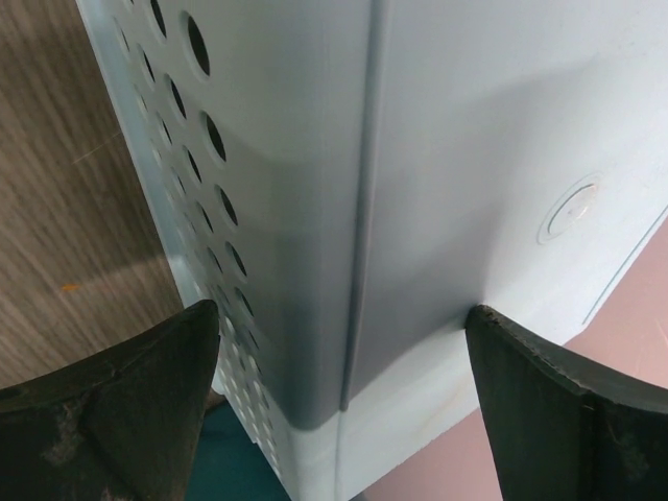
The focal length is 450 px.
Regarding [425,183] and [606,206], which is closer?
[425,183]

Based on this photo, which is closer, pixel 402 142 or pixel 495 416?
pixel 402 142

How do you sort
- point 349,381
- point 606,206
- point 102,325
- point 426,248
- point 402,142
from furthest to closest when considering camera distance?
1. point 102,325
2. point 606,206
3. point 349,381
4. point 426,248
5. point 402,142

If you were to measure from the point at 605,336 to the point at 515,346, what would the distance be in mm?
312

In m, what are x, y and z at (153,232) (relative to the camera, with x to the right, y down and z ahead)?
(-0.061, -0.006, 0.155)

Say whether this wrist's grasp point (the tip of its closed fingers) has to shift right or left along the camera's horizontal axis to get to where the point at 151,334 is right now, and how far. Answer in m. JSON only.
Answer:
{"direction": "left", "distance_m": 0.047}

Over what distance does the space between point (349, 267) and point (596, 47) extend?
0.07 m

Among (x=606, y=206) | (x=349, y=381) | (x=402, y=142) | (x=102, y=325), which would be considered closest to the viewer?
(x=402, y=142)

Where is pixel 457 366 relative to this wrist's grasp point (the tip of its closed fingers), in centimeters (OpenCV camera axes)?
(4.3, 2.3, 1.4)

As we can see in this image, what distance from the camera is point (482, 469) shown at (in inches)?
16.53

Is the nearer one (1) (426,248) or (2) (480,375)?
(1) (426,248)

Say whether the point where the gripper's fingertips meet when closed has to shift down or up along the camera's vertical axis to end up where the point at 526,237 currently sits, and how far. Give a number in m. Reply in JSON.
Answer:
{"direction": "up", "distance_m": 0.024}

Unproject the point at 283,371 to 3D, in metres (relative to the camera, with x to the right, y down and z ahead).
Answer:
(-0.013, 0.030, 0.114)

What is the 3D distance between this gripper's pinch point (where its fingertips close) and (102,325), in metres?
0.09

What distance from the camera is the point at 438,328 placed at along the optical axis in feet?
0.43

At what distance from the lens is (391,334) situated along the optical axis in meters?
0.12

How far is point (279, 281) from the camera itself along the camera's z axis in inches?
3.57

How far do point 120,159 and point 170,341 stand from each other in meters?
0.06

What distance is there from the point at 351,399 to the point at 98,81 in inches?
4.23

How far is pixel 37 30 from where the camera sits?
103 millimetres

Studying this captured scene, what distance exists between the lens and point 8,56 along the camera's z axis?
0.10m

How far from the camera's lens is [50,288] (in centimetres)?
14.6

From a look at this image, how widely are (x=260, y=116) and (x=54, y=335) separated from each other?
134 mm

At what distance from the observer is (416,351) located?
0.13m

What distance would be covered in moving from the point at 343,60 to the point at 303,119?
1.0cm

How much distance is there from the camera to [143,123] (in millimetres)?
123

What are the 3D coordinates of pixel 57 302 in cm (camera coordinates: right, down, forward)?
(-9.1, 1.7, 15.1)
